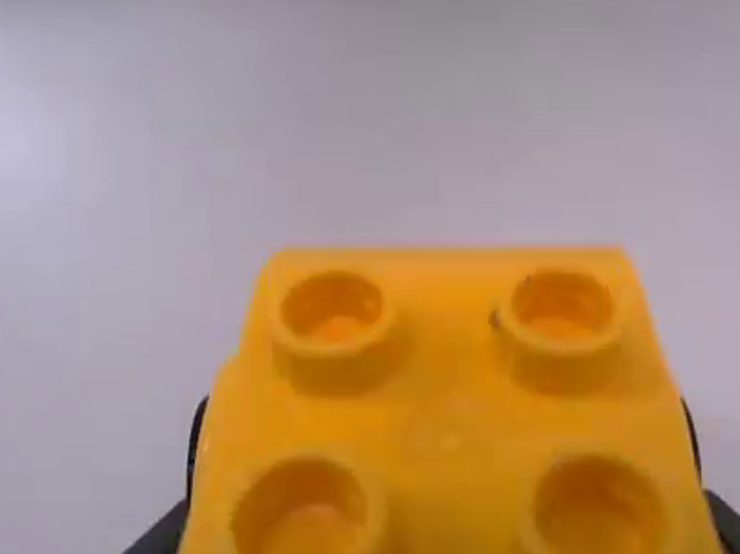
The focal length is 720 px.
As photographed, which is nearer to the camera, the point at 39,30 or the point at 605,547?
the point at 605,547

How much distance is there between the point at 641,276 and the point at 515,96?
0.067m

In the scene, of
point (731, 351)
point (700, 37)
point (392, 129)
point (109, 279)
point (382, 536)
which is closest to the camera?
point (382, 536)

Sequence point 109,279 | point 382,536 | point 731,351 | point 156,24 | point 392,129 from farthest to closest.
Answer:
point 156,24 → point 392,129 → point 109,279 → point 731,351 → point 382,536

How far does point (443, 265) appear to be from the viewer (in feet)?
0.282

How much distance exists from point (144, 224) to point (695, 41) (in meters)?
0.156

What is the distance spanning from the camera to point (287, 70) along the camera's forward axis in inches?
7.87

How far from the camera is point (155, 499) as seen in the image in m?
0.114

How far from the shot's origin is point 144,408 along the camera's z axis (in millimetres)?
126

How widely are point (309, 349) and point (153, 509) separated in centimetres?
5.5

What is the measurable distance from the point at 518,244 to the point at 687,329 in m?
0.037

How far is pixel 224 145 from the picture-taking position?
0.581 feet

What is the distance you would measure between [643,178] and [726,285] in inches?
1.36

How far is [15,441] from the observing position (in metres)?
0.124

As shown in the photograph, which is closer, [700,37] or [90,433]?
[90,433]

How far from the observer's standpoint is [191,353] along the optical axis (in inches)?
5.25

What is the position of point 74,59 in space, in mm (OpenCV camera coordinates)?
(-83, -62, 213)

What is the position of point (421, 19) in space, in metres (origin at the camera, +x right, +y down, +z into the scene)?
(0.016, -0.077, 0.215)

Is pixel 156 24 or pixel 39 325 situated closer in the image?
pixel 39 325

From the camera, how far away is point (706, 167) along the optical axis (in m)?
0.158

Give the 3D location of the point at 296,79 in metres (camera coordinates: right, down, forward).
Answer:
(-0.019, -0.053, 0.196)

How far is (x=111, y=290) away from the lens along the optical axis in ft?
0.480

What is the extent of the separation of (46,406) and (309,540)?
0.265ft
